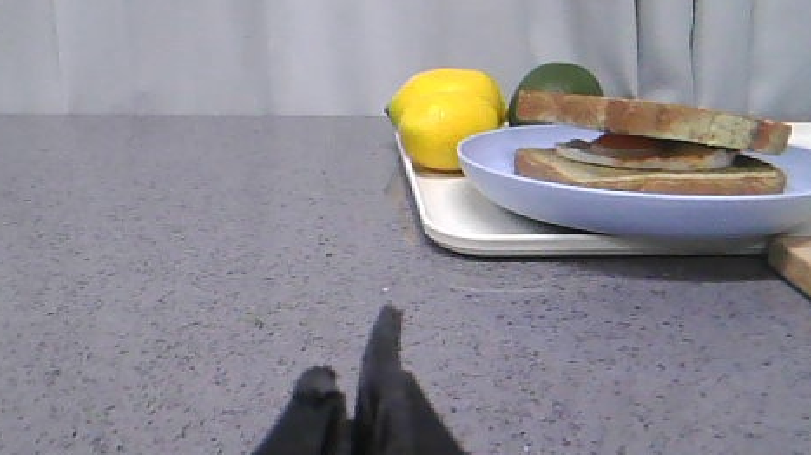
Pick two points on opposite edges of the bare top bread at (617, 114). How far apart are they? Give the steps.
Physical size ≈ 16.1 cm
Opposite edges: (516, 101), (788, 138)
Apparent size = √((788 - 516)² + (138 - 101)²) = 275 px
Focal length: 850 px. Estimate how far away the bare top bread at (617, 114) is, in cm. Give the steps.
Depth = focal length × physical size / apparent size = 850 × 16.1 / 275 = 49.8 cm
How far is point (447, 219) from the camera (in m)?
0.51
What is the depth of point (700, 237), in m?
0.43
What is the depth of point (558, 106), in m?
0.51
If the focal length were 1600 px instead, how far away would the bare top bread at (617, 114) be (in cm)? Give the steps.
Depth = focal length × physical size / apparent size = 1600 × 16.1 / 275 = 93.7 cm
